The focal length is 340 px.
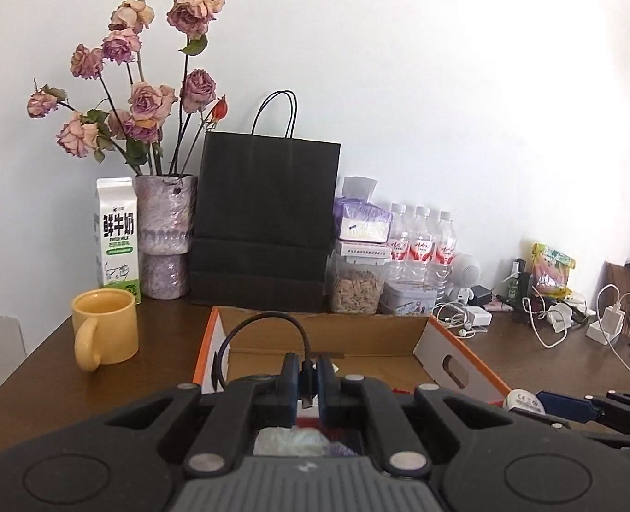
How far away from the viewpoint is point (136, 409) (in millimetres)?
74

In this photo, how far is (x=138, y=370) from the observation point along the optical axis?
15.33 inches

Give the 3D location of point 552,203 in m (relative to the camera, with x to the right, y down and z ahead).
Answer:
(0.705, -0.166, 0.840)

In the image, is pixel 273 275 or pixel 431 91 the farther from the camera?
pixel 431 91

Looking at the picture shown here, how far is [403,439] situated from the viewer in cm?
6.5

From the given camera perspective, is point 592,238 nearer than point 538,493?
No

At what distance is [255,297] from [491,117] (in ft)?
2.394

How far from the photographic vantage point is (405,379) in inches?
17.98

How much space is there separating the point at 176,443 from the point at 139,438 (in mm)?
10

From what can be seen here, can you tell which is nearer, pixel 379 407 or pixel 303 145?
pixel 379 407

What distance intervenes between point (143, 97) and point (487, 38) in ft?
2.761

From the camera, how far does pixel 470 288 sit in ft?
2.622

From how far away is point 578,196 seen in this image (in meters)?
0.851

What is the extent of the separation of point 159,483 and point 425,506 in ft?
0.151

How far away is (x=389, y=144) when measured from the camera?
736 mm

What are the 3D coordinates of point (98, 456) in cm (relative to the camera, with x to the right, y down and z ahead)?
(-4.3, 3.9, 5.0)

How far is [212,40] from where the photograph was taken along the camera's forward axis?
2.044 feet
